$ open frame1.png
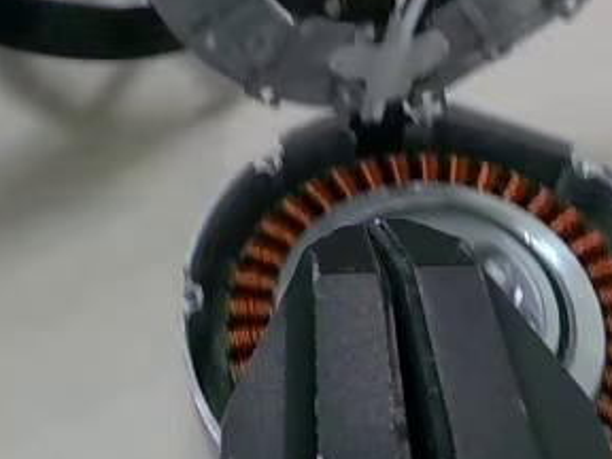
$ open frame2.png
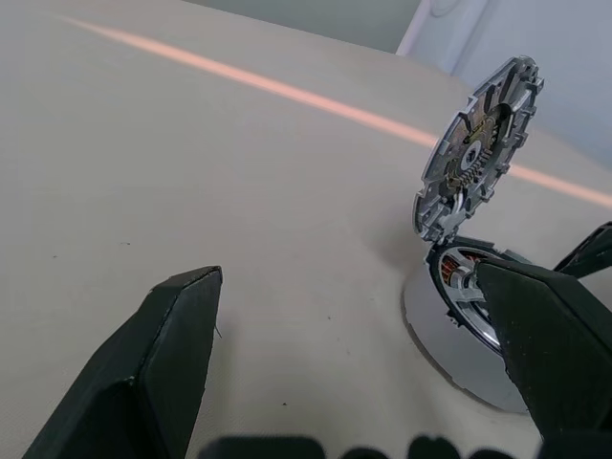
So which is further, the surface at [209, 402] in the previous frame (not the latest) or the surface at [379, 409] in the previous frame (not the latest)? the surface at [209, 402] in the previous frame (not the latest)
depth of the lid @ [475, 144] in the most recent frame 0.170m
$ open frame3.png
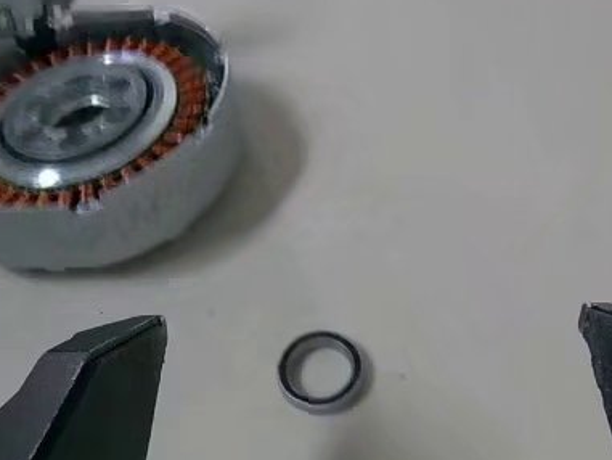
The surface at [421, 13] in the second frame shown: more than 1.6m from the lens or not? nope
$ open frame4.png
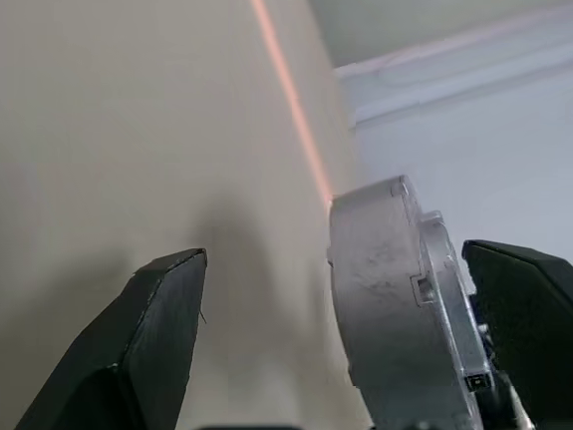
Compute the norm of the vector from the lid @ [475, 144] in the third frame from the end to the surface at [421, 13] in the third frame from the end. 1.036m
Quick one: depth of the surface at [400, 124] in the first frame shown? 0.171m
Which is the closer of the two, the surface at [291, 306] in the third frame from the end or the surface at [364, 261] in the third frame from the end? the surface at [291, 306] in the third frame from the end
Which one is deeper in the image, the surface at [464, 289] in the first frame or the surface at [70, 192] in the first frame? the surface at [70, 192] in the first frame
